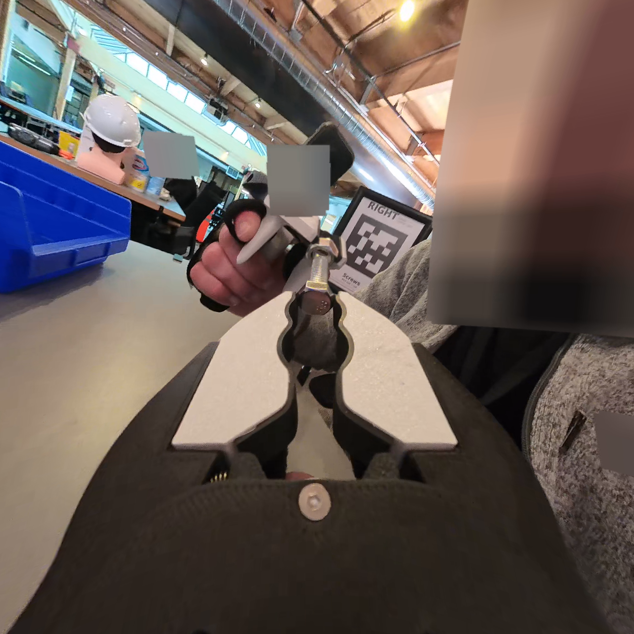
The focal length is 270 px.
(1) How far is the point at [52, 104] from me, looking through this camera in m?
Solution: approx. 4.925 m
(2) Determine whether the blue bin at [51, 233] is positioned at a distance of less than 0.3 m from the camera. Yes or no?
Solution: no
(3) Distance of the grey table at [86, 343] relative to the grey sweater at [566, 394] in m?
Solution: approx. 0.403 m
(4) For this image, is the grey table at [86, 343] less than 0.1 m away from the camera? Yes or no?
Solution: no
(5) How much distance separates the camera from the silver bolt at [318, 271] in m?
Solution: approx. 0.137 m
